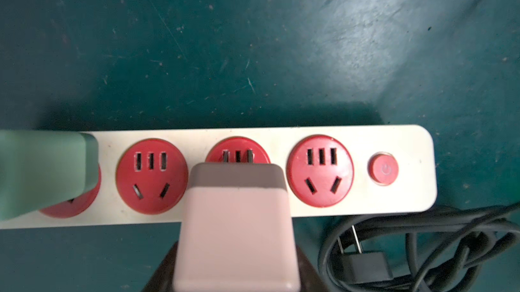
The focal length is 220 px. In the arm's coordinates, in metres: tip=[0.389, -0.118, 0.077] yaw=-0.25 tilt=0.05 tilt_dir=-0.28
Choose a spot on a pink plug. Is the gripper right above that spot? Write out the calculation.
Pink plug: pixel (234, 229)
Going straight down, the gripper lands at: (232, 164)
Offset right in the picture ≈ -0.002 m
Offset up in the picture ≈ 0.026 m (measured in the arm's xy plane; from this camera angle, the point appears below the landing spot)
Picture right, in the arm's axes = (cos(yaw), sin(yaw)) = (cos(-0.25), sin(-0.25)) = (0.969, -0.247)
Picture up, in the arm's axes = (-sin(yaw), cos(yaw)) = (0.247, 0.969)
Move = offset right × picture right + offset up × picture up = -0.002 × (0.969, -0.247) + 0.026 × (0.247, 0.969) = (0.004, 0.026) m
Target = tip + move = (0.389, -0.118) + (0.004, 0.026) = (0.393, -0.092) m
Length of the move = √(0.004² + 0.026²) = 0.026 m
Lined up (within 0.02 m)? 0.026 ≥ 0.02, so no
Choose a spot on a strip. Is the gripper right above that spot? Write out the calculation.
Strip: pixel (365, 146)
Going straight down, the gripper lands at: (232, 164)
Offset right in the picture ≈ 0.081 m
Offset up in the picture ≈ 0.023 m
Picture right, in the arm's axes = (cos(yaw), sin(yaw)) = (cos(-0.25), sin(-0.25)) = (0.969, -0.247)
Picture up, in the arm's axes = (-sin(yaw), cos(yaw)) = (0.247, 0.969)
Move = offset right × picture right + offset up × picture up = 0.081 × (0.969, -0.247) + 0.023 × (0.247, 0.969) = (0.084, 0.002) m
Target = tip + move = (0.389, -0.118) + (0.084, 0.002) = (0.473, -0.116) m
Length of the move = √(0.084² + 0.002²) = 0.084 m
Lined up (within 0.02 m)? 0.084 ≥ 0.02, so no
